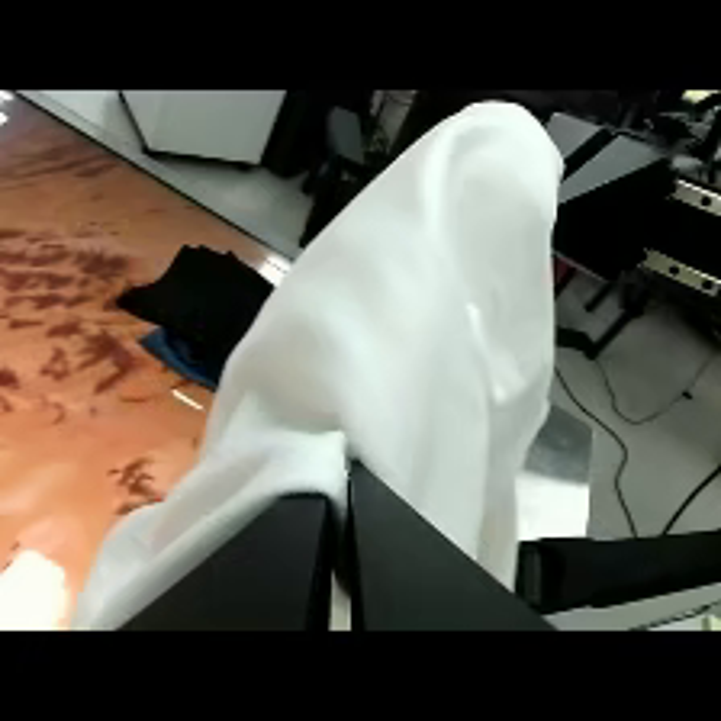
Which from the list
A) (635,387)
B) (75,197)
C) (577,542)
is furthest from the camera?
(635,387)

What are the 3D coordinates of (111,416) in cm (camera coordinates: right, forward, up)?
(-24.2, 83.2, -4.8)

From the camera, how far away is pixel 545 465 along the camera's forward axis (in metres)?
1.12

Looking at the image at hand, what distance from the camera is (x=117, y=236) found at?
3.360ft

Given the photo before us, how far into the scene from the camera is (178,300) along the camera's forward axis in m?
0.96

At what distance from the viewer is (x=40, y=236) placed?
963 mm

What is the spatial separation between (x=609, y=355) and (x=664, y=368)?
27.9 cm

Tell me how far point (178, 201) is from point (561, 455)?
26.80 inches

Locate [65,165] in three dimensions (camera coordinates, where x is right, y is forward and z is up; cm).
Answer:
(-37.7, 108.0, 28.9)

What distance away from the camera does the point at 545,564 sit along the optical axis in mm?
725

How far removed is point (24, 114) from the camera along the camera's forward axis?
112.1 cm

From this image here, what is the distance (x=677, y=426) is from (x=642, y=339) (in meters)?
0.47

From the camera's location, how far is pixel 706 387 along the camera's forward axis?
305.9 centimetres

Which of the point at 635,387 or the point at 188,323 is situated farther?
the point at 635,387

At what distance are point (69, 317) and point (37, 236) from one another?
0.14 m

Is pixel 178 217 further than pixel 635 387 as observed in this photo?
No

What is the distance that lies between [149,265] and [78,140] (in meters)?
0.27

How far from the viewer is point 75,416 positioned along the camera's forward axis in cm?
81.0

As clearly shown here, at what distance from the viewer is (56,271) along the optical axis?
0.93m

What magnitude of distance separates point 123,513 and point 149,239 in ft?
1.41

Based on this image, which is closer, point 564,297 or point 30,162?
point 30,162

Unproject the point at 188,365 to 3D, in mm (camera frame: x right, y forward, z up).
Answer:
(-175, 918, 8)

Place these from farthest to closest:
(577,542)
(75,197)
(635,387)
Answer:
(635,387) > (75,197) > (577,542)
